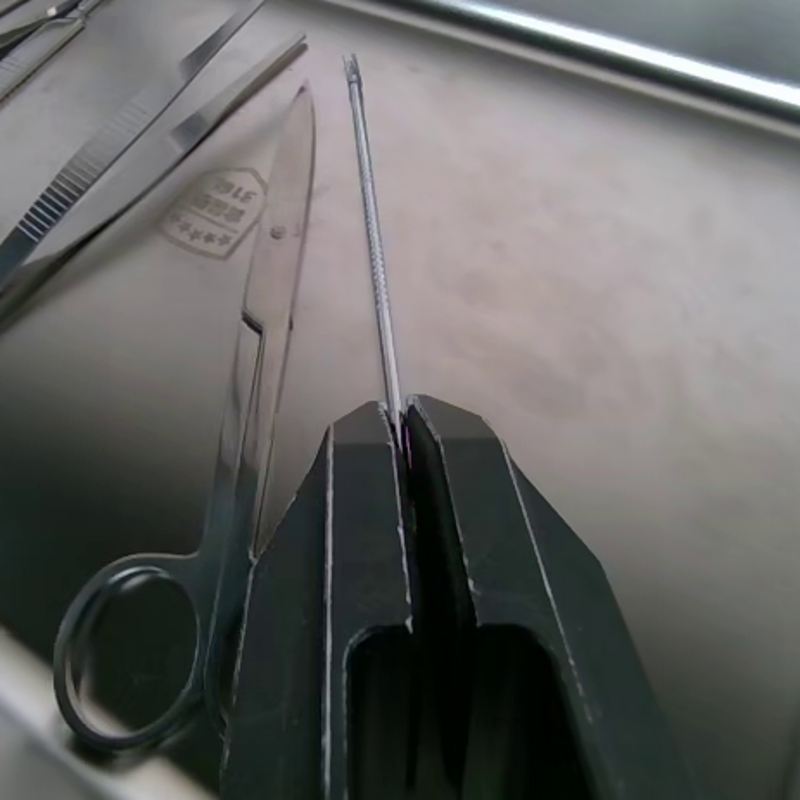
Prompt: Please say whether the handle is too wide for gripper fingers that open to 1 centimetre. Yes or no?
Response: yes

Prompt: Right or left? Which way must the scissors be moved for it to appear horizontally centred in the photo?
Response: right

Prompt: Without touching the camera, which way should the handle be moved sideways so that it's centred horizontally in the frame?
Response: right

